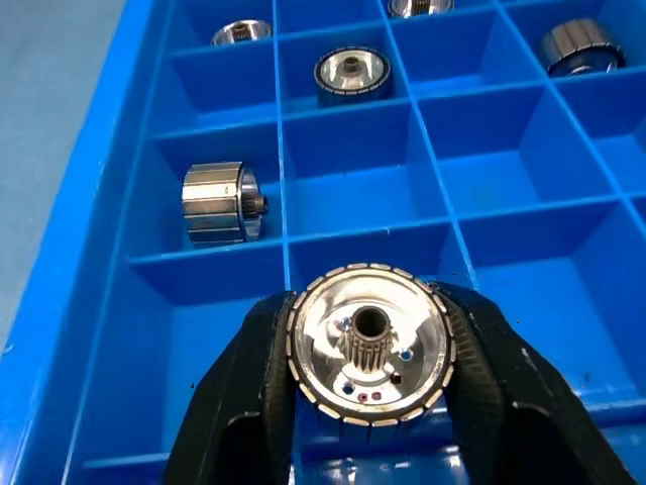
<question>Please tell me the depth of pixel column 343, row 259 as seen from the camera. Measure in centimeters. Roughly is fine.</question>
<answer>13 centimeters.</answer>
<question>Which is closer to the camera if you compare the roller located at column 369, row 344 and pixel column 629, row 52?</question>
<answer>The roller located at column 369, row 344.</answer>
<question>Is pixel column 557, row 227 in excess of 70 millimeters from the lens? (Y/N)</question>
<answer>Y.</answer>
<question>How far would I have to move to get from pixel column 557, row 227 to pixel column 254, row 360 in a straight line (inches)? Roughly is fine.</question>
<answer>4 inches.</answer>
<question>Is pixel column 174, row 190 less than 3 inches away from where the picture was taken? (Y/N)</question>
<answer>N.</answer>
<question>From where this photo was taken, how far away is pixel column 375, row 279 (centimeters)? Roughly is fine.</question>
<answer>10 centimeters.</answer>
